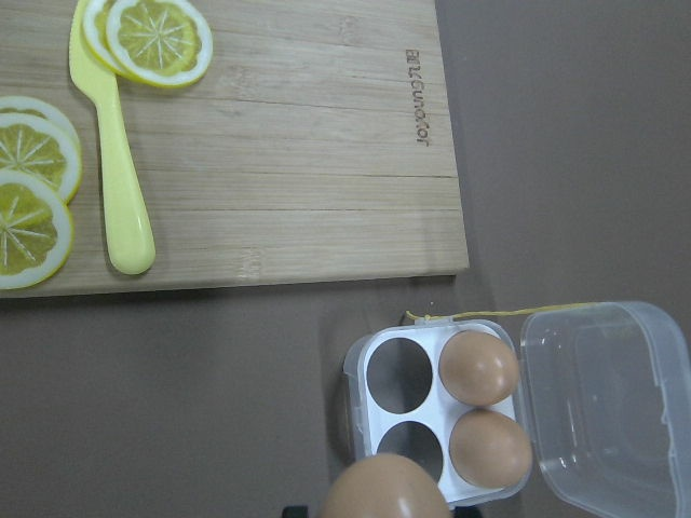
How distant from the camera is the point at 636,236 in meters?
0.405

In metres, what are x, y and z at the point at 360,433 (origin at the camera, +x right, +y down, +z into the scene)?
(0.008, 0.096, 0.281)

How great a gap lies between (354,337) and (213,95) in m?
0.169

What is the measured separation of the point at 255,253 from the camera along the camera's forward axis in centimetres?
28.9

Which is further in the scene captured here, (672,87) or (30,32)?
(672,87)

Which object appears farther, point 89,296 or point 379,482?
point 89,296

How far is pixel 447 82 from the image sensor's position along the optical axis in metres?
0.375

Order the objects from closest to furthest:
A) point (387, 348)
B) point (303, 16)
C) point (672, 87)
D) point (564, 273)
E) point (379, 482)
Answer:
point (379, 482)
point (387, 348)
point (303, 16)
point (564, 273)
point (672, 87)

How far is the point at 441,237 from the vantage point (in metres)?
0.329

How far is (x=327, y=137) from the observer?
317mm

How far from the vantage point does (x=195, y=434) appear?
0.903ft

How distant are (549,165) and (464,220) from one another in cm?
9.3

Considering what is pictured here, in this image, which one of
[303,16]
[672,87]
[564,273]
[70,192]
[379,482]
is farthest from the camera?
[672,87]

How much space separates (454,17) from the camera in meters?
0.389

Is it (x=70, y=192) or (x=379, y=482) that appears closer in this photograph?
(x=379, y=482)

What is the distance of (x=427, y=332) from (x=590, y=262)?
170mm

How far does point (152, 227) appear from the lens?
27.3 cm

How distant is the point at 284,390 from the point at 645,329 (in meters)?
0.189

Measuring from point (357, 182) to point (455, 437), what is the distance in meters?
0.163

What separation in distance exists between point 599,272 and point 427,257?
15.6 cm

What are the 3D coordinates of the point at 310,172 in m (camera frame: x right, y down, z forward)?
(-0.022, -0.055, 0.309)

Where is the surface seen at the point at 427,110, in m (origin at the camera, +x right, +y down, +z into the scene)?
(0.055, -0.104, 0.344)

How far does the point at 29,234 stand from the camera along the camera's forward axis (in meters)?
0.245
